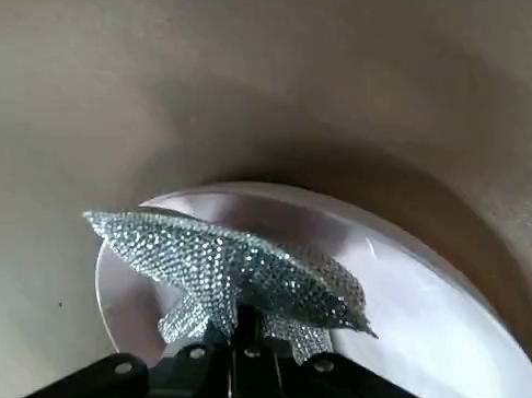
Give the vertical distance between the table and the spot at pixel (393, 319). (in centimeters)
It's 0.0 cm up.
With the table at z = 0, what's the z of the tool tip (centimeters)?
I'd estimate 2.3 cm.
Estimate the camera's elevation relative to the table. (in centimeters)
The camera is at 11.6 cm.
